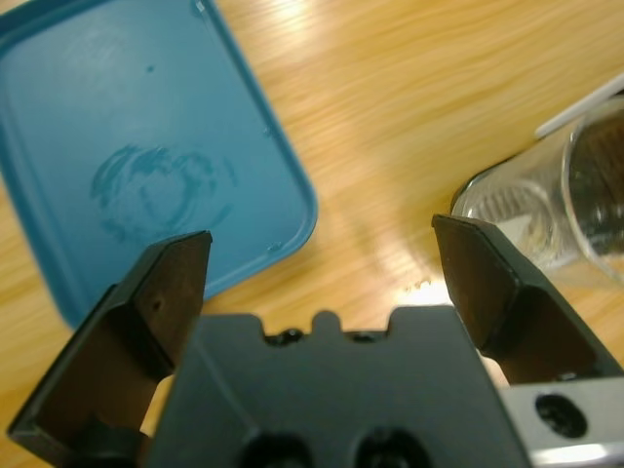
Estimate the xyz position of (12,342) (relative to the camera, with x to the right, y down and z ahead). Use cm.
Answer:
(-19.2, 5.6, 17.5)

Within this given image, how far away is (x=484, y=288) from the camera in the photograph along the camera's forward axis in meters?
0.085

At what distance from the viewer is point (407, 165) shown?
20.9 cm

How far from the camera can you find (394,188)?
0.207 meters

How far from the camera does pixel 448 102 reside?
0.217m

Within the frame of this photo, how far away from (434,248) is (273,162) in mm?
128

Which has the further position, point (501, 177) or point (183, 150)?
point (183, 150)

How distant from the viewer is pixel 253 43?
0.681 ft

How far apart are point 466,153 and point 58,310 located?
289 mm

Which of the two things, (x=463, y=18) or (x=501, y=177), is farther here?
(x=463, y=18)

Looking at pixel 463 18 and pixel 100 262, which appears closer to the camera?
pixel 100 262

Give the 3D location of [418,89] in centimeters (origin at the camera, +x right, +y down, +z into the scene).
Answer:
(7.5, -12.2, 21.6)

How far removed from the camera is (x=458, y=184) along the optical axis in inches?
8.31

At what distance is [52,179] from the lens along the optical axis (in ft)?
0.606

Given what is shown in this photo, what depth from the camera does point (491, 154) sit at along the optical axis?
21.6cm

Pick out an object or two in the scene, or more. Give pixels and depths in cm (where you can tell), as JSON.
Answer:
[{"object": "tray", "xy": [147, 157], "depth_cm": 19.2}, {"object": "glass", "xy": [561, 200]}]

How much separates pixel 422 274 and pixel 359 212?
62mm

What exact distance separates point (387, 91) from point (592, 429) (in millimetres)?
225
